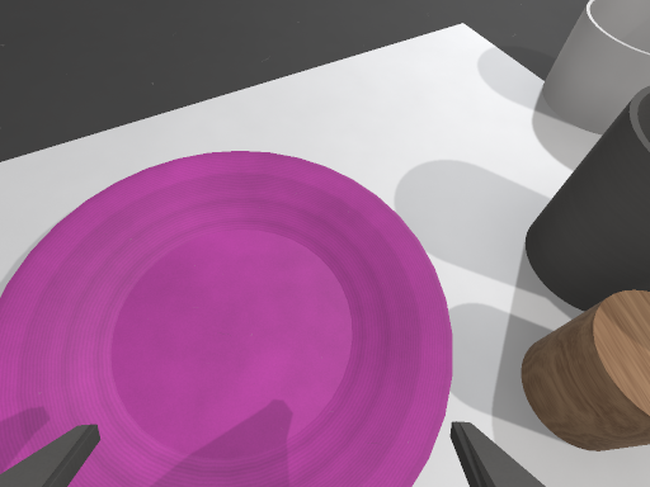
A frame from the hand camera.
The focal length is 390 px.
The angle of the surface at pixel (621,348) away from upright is 90°.
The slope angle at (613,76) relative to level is 88°.
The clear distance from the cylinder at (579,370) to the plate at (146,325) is 0.043 metres.
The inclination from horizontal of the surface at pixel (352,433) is 26°.
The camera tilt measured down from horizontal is 57°.
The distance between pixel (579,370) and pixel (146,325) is 0.193 metres.
